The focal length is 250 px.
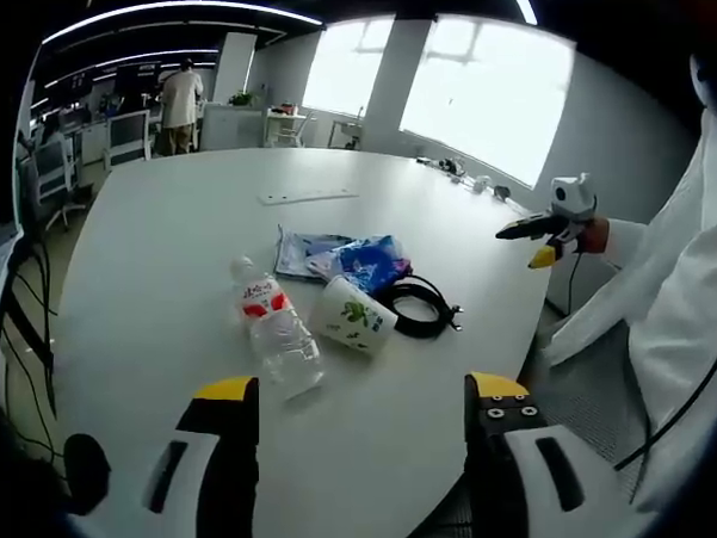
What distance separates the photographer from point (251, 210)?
0.48m

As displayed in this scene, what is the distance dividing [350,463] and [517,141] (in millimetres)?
2692

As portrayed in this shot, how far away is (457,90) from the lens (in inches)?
82.22

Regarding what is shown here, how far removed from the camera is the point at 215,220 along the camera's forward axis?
16.67 inches

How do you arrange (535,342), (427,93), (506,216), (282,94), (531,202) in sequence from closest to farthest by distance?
(535,342), (506,216), (531,202), (427,93), (282,94)

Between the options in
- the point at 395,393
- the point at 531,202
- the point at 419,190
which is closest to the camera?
the point at 395,393

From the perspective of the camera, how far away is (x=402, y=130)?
2.73m

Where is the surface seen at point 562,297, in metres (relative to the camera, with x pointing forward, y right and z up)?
(1.954, 2.105, -0.297)

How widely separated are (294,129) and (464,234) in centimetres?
323.7

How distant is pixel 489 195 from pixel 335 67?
11.552ft

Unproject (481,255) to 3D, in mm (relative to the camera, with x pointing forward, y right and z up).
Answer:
(592, 315, 34)

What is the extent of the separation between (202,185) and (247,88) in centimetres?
597.8

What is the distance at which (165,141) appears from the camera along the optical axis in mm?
1794

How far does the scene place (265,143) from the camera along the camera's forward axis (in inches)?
57.48

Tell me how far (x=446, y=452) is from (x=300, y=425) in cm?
14.7

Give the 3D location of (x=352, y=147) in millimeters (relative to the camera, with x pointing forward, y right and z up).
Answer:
(3055, -83, 1609)

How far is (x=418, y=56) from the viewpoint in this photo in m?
2.19

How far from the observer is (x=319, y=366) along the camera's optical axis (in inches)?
9.46

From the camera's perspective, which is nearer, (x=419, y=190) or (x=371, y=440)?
(x=371, y=440)

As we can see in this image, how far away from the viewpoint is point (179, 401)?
166 millimetres

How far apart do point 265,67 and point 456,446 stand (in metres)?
6.88

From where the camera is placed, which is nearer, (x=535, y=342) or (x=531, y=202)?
(x=535, y=342)

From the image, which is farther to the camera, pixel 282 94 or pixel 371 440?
pixel 282 94
